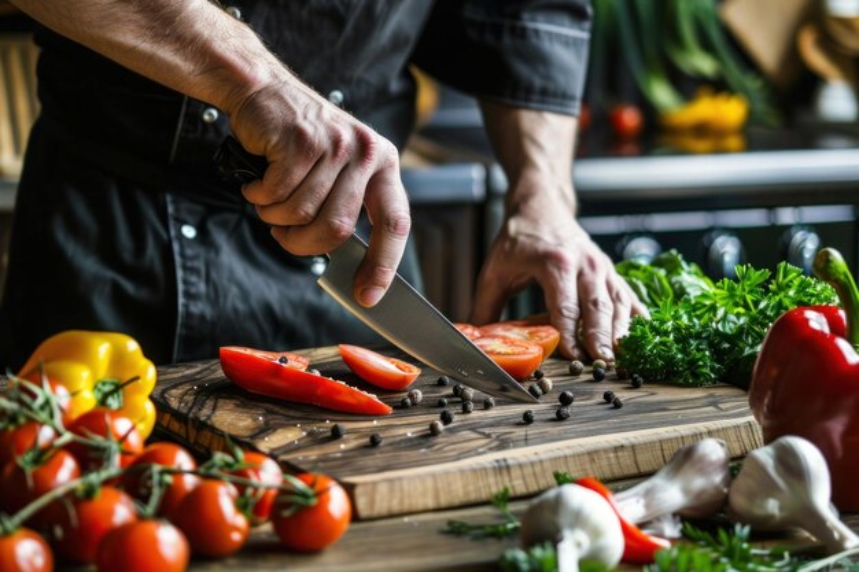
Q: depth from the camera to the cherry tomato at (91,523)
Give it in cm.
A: 91.7 cm
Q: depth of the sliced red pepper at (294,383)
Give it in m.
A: 1.185 m
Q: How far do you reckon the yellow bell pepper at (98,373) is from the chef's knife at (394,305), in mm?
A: 225 mm
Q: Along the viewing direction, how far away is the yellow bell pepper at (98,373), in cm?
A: 107.5 cm
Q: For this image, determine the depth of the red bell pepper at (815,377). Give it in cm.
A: 104.1 cm
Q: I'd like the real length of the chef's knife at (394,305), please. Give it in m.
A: 0.261 m
